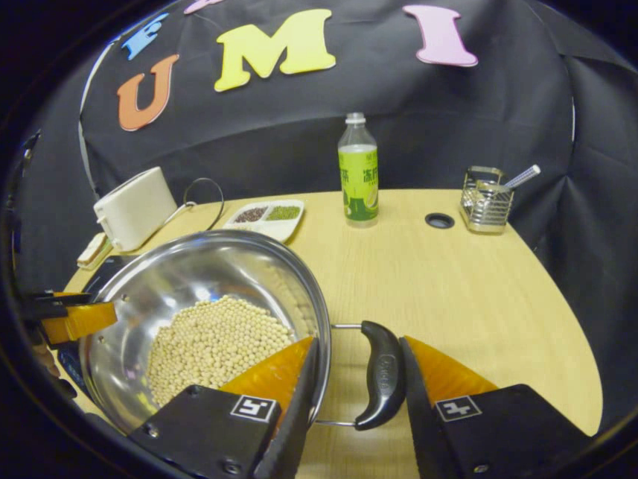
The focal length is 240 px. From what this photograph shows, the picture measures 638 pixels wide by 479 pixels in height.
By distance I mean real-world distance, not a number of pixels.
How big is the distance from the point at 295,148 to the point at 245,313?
537mm

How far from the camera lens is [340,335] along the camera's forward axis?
0.763 feet

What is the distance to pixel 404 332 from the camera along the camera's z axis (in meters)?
0.219

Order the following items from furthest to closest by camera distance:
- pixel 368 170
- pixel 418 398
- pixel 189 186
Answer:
pixel 189 186 → pixel 368 170 → pixel 418 398

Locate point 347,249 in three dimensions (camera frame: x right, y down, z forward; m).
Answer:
(0.043, 0.018, 0.359)

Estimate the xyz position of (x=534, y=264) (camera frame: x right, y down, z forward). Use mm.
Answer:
(321, 40, 248)

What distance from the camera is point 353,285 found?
294mm

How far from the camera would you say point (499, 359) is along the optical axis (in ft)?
0.516

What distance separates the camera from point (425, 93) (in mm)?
466

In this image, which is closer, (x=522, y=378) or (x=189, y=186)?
(x=522, y=378)

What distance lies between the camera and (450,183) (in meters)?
0.602

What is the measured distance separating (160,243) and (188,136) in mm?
398

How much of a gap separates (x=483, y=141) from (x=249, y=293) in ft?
2.297

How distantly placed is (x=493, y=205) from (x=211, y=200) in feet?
2.558

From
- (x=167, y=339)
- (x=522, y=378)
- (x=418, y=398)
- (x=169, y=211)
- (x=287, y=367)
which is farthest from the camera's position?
(x=169, y=211)

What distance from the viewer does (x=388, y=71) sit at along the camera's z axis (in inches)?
17.78

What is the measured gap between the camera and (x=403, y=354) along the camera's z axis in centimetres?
11.1

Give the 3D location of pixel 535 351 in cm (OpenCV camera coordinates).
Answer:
(22.3, 13.6, 14.5)

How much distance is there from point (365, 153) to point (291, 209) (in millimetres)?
207

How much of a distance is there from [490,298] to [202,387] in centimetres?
30.0

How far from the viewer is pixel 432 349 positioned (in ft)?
0.357

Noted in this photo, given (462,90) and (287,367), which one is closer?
(287,367)

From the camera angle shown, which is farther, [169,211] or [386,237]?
[169,211]
